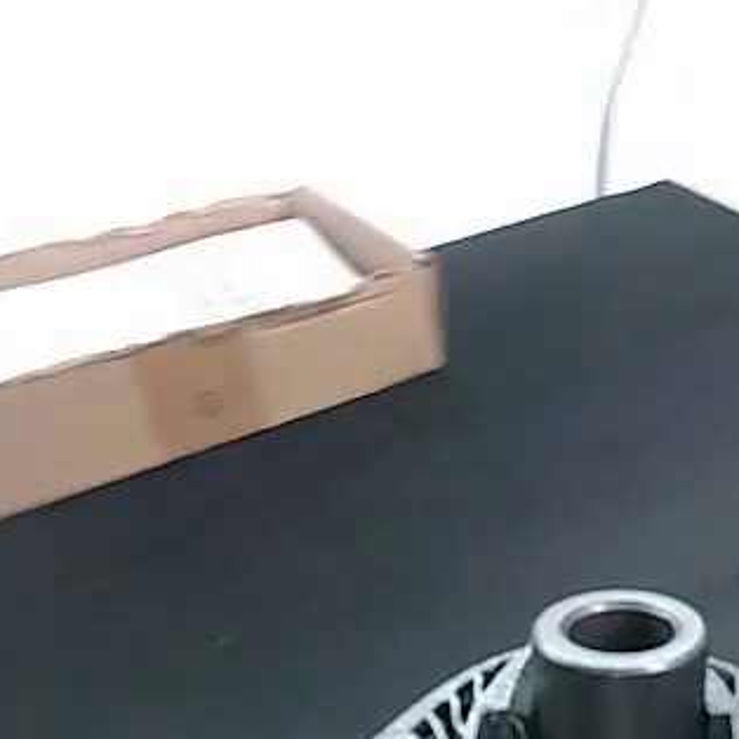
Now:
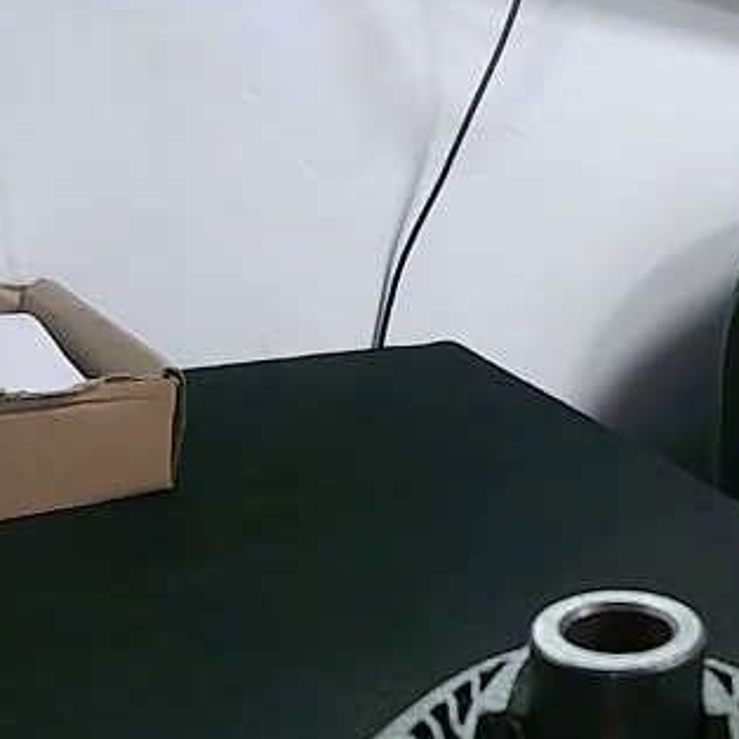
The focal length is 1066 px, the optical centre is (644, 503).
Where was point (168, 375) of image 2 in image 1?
[418, 265]
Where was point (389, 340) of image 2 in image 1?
[609, 186]
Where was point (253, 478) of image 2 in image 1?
[504, 351]
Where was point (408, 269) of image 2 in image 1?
[618, 113]
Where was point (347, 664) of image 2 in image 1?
[609, 521]
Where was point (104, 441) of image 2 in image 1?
[378, 334]
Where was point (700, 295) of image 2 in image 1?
out of view
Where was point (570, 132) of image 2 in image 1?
out of view
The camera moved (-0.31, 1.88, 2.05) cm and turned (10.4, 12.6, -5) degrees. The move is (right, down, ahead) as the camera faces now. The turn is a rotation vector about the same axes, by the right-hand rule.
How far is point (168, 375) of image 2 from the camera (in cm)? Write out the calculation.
Match in image 1: (418, 265)
Lens distortion: small
Corrected for the turn = (418, 265) rotated by (-10.4, -12.6, 5) degrees = (181, 423)
Disparity in y = 423 - 375 = 48 px
Pixels from centre = 423 - 503 = -80 px
Depth = (focal length · move down - pixels from centre · move ahead) / disparity = (1066 · 1.88 - (-80) · 2.05) / 48 = (2004.08 - (-164)) / 48 = 2168.08 / 48 = 45.2 cm
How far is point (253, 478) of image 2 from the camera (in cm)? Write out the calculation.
Match in image 1: (504, 351)
Lens distortion: small
Corrected for the turn = (504, 351) rotated by (-10.4, -12.6, 5) degrees = (263, 520)
Disparity in y = 520 - 478 = 42 px
Pixels from centre = 520 - 503 = 17 px
Depth = (focal length · move down - pixels from centre · move ahead) / disparity = (1066 · 1.88 - 17 · 2.05) / 42 = (2004.08 - 34.85) / 42 = 1969.23 / 42 = 46.9 cm
